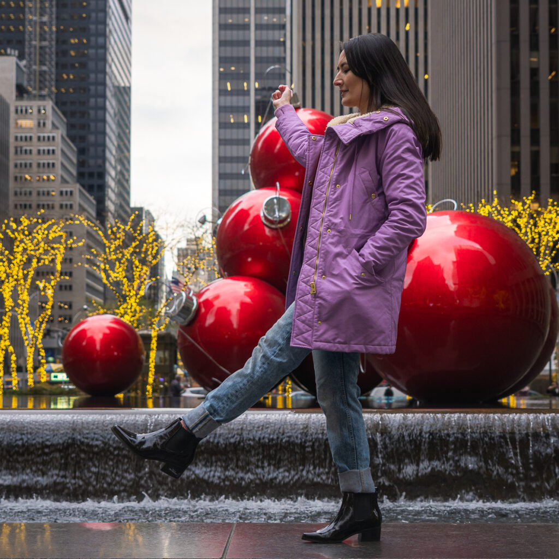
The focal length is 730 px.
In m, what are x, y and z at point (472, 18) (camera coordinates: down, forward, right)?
(-21.92, 61.22, 16.23)

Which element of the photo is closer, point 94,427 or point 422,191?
point 422,191

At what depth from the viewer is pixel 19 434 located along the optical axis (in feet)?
18.6

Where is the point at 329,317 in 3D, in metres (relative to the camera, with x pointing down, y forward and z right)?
(0.15, 2.86, 0.20)

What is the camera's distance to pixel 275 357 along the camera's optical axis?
3.03 m

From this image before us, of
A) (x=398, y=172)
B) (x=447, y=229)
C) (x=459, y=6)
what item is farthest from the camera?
(x=459, y=6)

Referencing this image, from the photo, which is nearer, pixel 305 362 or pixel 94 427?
pixel 94 427

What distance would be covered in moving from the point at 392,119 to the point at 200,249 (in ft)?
86.4

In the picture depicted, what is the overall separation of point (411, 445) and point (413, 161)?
3069 millimetres

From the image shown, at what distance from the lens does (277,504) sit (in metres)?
5.38

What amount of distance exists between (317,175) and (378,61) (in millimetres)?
561

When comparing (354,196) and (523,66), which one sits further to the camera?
(523,66)

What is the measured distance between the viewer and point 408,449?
5.46 meters

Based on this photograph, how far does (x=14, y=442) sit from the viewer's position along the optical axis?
568 cm

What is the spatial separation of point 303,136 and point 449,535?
1843mm

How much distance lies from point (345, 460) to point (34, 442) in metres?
3.43

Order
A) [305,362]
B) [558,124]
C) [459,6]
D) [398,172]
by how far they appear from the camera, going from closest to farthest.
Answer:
[398,172]
[305,362]
[558,124]
[459,6]

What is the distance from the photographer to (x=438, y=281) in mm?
6059

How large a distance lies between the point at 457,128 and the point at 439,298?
65697 millimetres

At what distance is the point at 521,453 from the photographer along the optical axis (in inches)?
211

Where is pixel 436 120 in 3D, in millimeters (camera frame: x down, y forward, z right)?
(-719, 3291, 712)

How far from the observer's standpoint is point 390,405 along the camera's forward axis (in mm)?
7250

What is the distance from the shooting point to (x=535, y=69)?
5266cm
